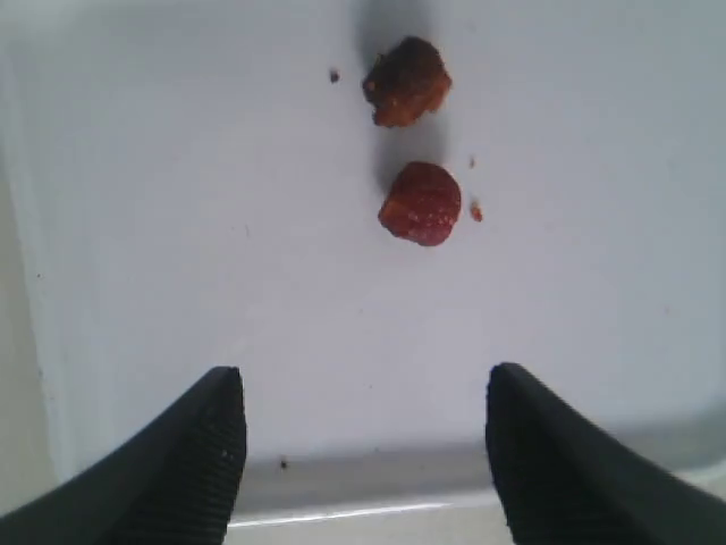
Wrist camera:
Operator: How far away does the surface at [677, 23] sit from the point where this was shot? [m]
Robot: 0.199 meters
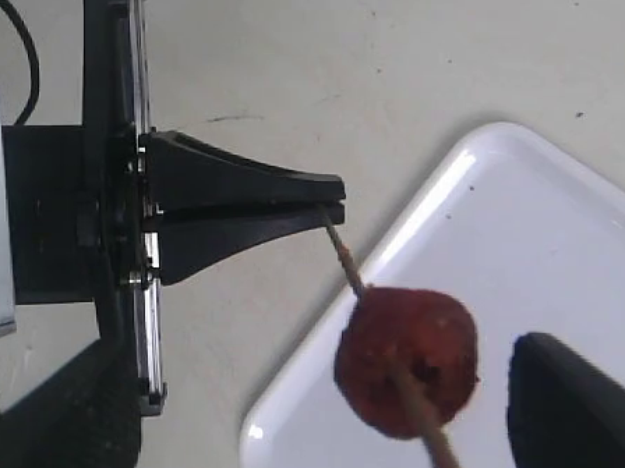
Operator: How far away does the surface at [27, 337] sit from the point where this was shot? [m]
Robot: 0.648 meters
